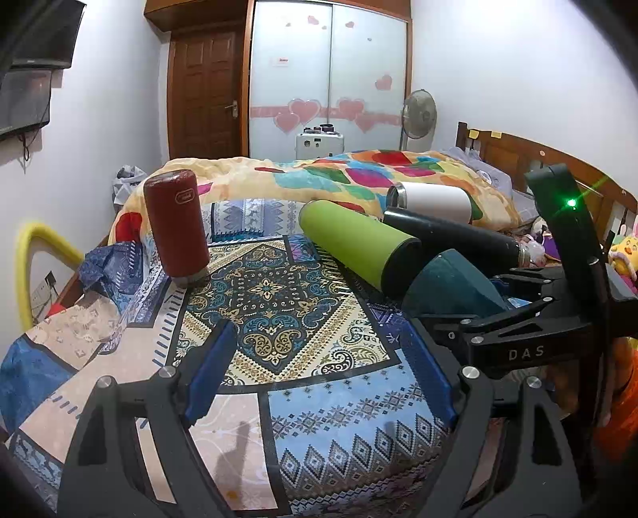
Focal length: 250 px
camera-to-red flask @ (x=176, y=223) distance (inches) = 8.3
the spot at (x=359, y=420) depth estimate (inches) = 5.2
sensor-to-spot at (x=224, y=103) distance (inches) = 83.3
the spot at (x=390, y=238) camera depth (inches) = 8.9
camera range to the spot at (x=491, y=351) (inches) = 3.7
